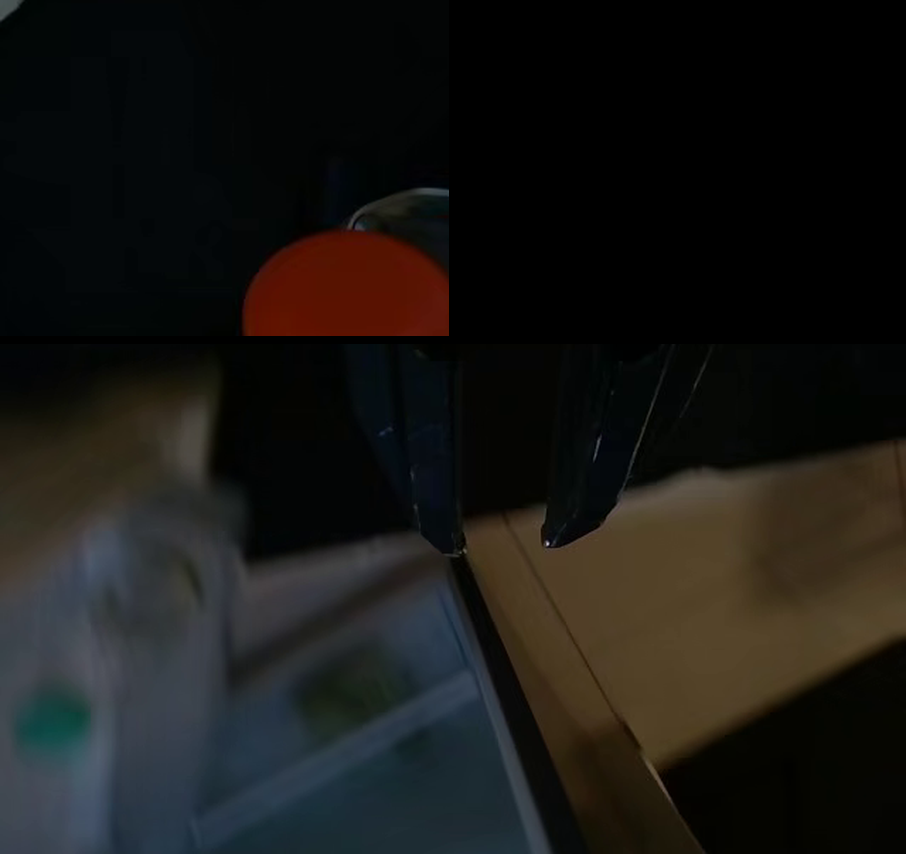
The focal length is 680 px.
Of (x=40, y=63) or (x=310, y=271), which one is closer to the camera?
(x=310, y=271)

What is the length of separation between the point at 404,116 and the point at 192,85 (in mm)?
177

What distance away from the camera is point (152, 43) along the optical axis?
0.555 meters

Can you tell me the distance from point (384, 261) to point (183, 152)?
1.578 ft

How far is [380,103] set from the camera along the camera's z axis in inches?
22.00

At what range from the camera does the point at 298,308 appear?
0.076 m

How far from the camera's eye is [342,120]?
0.560 metres

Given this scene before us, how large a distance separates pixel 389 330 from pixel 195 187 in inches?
19.35

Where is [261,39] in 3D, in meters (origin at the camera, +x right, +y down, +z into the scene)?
(0.031, -0.102, 0.556)

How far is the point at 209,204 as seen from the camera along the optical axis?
1.844 feet

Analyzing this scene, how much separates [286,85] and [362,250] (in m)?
0.481

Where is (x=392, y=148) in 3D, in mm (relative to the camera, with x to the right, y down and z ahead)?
(142, -16, 560)

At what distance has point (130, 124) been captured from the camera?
21.93 inches

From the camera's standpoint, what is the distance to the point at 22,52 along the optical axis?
55.3 centimetres

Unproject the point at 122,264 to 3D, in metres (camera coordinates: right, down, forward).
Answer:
(-0.085, 0.081, 0.565)

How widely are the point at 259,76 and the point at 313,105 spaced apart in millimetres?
50

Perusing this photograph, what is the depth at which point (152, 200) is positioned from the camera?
561mm

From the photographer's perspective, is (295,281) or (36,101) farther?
(36,101)

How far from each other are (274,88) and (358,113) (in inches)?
2.86

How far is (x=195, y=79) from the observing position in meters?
0.557
